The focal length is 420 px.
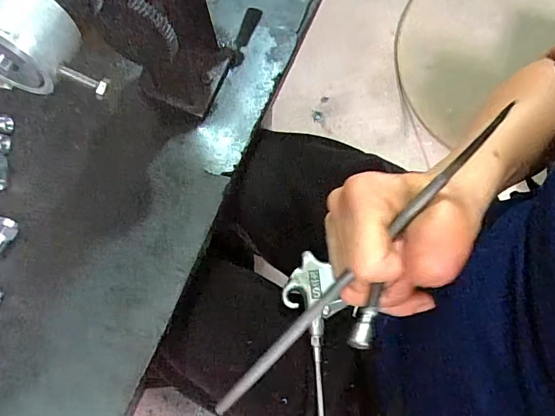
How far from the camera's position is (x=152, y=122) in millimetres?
369

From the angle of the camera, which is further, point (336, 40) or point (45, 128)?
point (336, 40)

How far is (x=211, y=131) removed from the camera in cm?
37.1

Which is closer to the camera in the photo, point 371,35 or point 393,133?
point 393,133

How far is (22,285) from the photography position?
0.309m

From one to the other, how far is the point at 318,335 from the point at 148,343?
15.3 cm

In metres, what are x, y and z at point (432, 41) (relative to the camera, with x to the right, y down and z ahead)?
(0.444, -0.478, 1.209)

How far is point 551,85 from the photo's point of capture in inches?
12.62

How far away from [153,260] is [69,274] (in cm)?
6.3

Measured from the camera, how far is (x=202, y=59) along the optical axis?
0.382 meters

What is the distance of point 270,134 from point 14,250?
9.82 inches

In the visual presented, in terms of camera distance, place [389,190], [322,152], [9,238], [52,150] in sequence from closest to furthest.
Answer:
[389,190] < [9,238] < [52,150] < [322,152]

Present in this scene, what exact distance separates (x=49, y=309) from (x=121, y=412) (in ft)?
0.297

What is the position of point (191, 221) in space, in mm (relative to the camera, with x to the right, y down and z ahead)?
(-69, 11, 337)

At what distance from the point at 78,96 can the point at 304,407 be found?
0.337 meters

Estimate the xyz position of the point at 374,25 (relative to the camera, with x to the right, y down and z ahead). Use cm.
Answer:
(30.4, -57.4, 131.9)

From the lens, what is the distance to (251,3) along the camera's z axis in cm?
43.0

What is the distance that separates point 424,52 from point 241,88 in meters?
0.957

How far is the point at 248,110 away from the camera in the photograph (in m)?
0.384

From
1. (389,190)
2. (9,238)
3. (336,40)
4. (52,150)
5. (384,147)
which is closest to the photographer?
(389,190)

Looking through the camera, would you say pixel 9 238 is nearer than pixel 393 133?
Yes

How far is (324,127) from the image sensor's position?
1075 mm

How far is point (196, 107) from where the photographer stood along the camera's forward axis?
37.5cm
